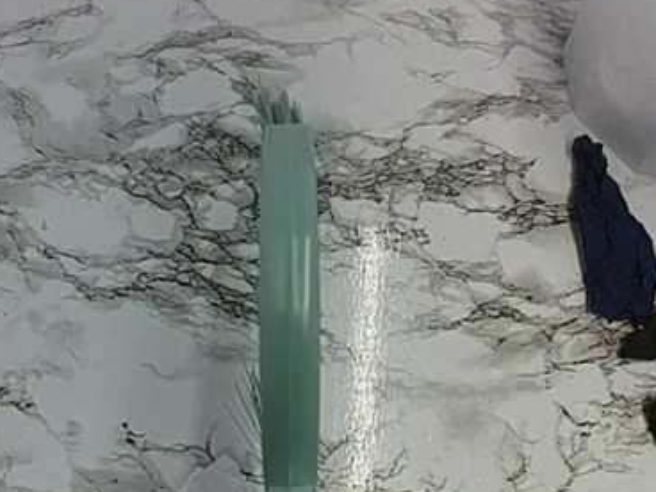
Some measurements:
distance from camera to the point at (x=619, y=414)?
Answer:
About 36.0 cm.
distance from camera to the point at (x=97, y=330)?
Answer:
About 35.5 cm.
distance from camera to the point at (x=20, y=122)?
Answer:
About 40.1 cm.
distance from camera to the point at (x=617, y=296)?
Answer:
About 38.1 cm.
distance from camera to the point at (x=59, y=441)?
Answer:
About 33.1 cm.
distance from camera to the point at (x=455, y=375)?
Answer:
About 36.2 cm.
